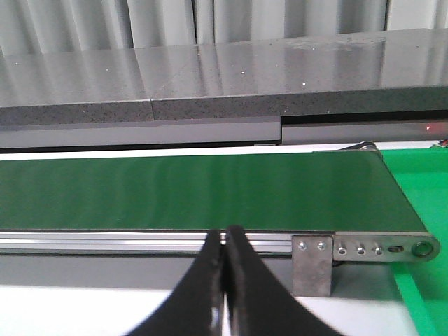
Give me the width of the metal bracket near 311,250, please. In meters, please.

0.032 m

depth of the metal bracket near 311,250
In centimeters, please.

29.3 cm

